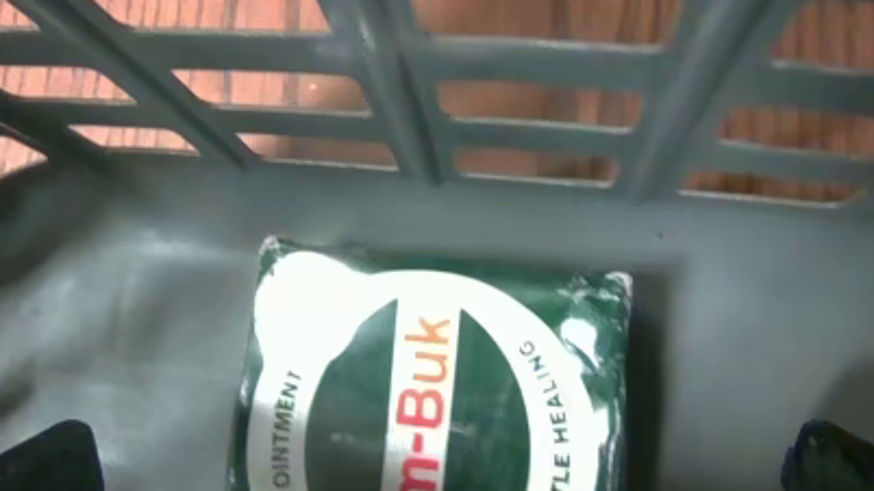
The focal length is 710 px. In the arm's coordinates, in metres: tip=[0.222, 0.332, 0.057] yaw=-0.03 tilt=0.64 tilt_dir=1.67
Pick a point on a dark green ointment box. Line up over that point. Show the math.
Dark green ointment box: at (425, 455)
Going straight down, the gripper lands at: (441, 450)
Offset right in the image: about -0.002 m
Offset up in the image: about -0.001 m
Image right, in the arm's axes = (cos(yaw), sin(yaw)) = (cos(-0.03), sin(-0.03)) = (1.000, -0.030)
Image up, in the arm's axes = (-sin(yaw), cos(yaw)) = (0.030, 1.000)
Move = offset right * image right + offset up * image up = -0.002 * (1.000, -0.030) + (-0.001) * (0.030, 1.000) = (-0.002, -0.001) m
Target = tip + move = (0.222, 0.332) + (-0.002, -0.001) = (0.220, 0.331) m
Distance to move = sqrt((-0.002)^2 + (-0.001)^2) = 0.002 m
Lined up to begin with (within 0.02 m)? 0.002 < 0.02, so yes
